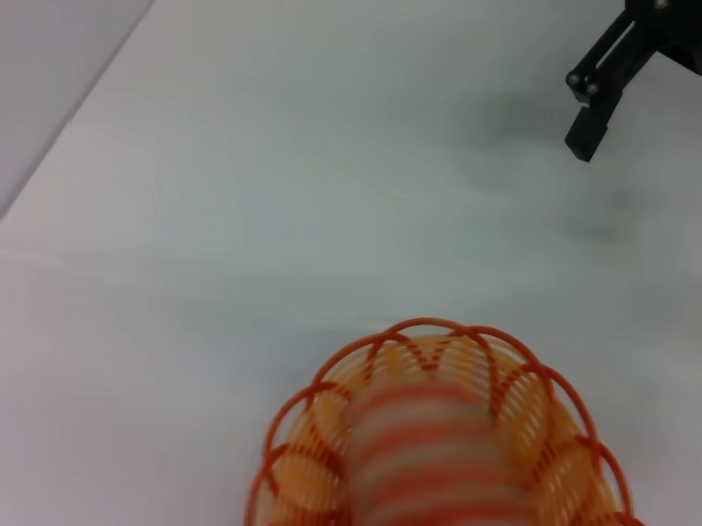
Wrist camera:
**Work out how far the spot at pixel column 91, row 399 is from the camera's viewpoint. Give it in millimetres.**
327 millimetres from the camera.

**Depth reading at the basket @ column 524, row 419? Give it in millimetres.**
269 millimetres or so.

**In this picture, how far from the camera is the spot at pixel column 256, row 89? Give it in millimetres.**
Roughly 472 millimetres.

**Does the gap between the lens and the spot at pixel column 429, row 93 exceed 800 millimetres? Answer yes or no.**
no

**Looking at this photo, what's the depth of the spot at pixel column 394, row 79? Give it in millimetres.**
464 millimetres from the camera.

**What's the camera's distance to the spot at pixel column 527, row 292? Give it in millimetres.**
That's 343 millimetres.

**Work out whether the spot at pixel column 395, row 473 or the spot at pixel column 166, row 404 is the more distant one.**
The spot at pixel column 166, row 404 lies farther out.

